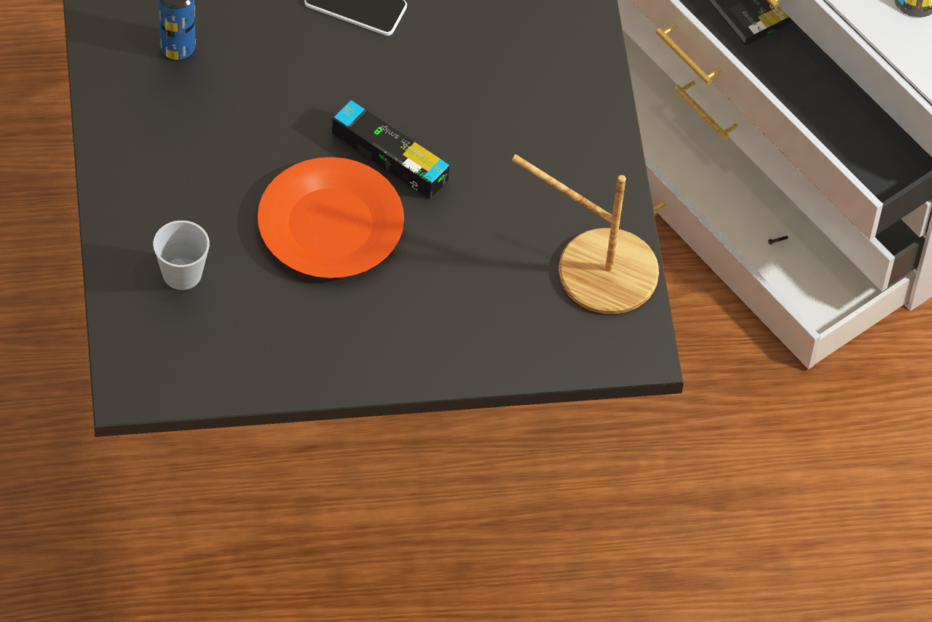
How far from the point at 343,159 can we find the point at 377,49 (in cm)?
22.3

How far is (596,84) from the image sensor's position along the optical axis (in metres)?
5.716

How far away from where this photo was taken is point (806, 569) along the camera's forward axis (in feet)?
20.248

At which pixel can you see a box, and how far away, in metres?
[390,149], 5.582 metres

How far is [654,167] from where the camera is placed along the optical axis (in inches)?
254.72

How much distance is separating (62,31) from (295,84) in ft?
3.668

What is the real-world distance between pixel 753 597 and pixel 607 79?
948 mm

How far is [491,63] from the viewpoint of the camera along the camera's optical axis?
5727 mm

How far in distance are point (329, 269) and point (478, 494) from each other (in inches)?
33.07

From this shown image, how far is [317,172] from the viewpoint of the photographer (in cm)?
558.7

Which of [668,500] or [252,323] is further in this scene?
[668,500]

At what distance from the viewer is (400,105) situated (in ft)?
18.623

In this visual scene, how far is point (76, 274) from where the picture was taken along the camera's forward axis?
6420mm

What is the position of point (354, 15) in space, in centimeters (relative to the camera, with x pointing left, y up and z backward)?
(16.9, 44.8, -575.5)

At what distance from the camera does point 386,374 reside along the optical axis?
213.23 inches

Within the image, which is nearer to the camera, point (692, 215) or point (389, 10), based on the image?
point (389, 10)

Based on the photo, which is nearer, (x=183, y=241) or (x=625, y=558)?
(x=183, y=241)

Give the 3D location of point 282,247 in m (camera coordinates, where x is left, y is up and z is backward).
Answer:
(0.266, 0.093, -5.512)
